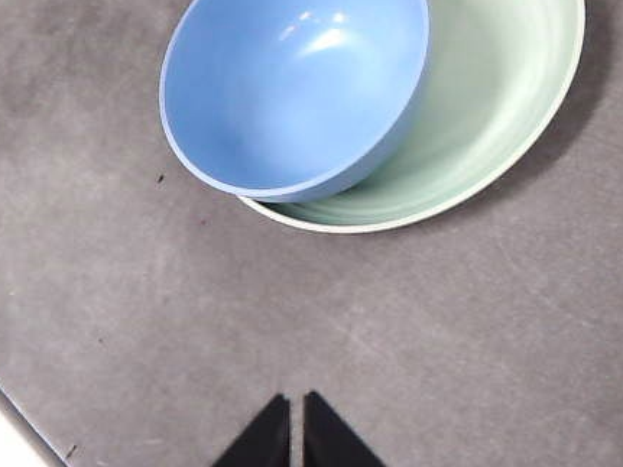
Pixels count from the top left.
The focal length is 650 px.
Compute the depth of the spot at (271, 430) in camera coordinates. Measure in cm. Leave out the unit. 10.3
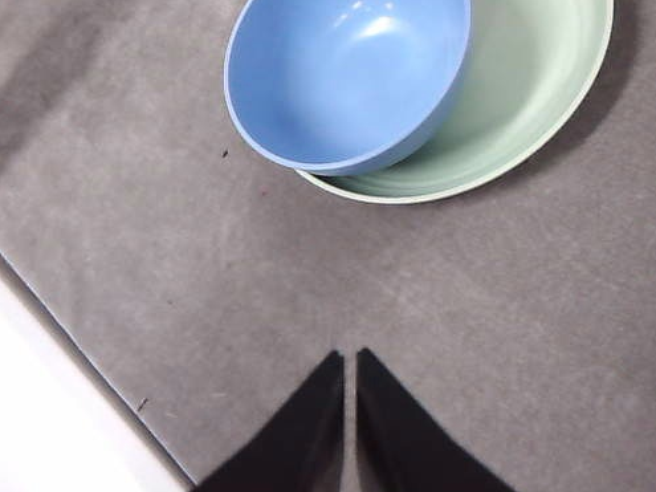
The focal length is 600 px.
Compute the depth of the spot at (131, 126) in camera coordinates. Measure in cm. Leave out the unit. 42.2
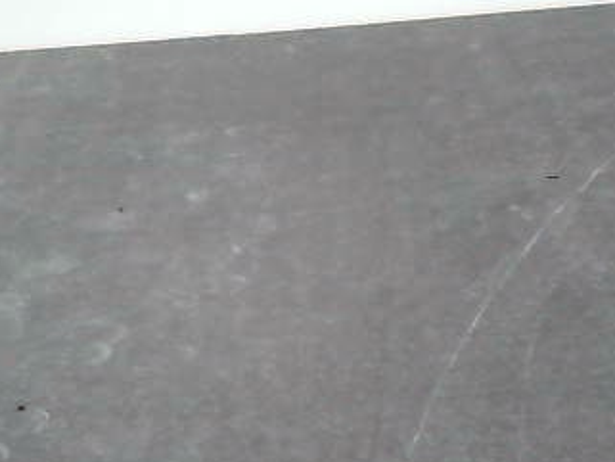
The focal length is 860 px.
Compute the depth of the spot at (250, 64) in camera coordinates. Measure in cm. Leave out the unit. 64.1
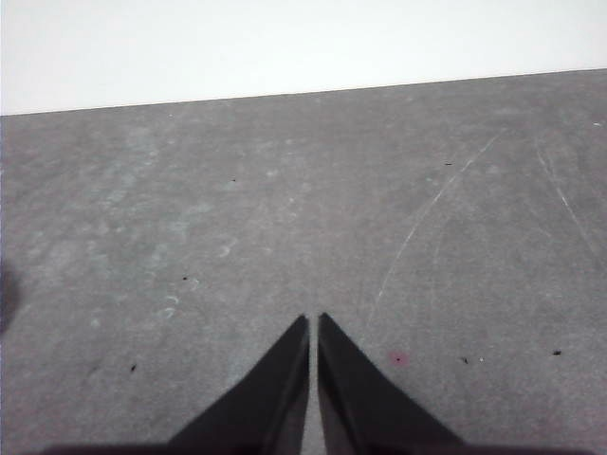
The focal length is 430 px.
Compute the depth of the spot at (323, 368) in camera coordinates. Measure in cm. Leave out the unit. 10.2
